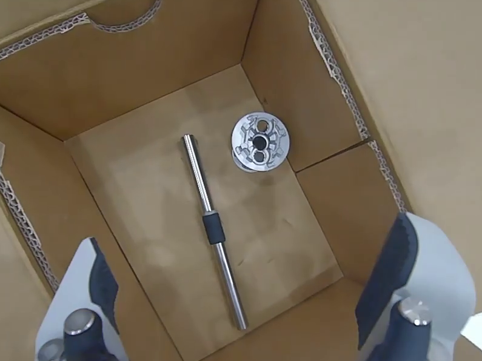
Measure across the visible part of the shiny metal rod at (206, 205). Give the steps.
True span ≈ 22.8 cm
Opposite edges: (186, 134), (242, 329)
Span in pixels = √((242 - 186)² + (329 - 134)²) = 203 px
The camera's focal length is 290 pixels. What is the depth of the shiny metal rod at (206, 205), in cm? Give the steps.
Distance from the camera = focal length × true span / span in pixels = 290 × 22.8 / 203 = 32.6 cm
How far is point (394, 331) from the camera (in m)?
0.070
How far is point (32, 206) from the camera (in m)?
0.185
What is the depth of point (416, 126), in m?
0.195
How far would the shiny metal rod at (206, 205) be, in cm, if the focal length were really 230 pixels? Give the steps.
Distance from the camera = focal length × true span / span in pixels = 230 × 22.8 / 203 = 25.8 cm
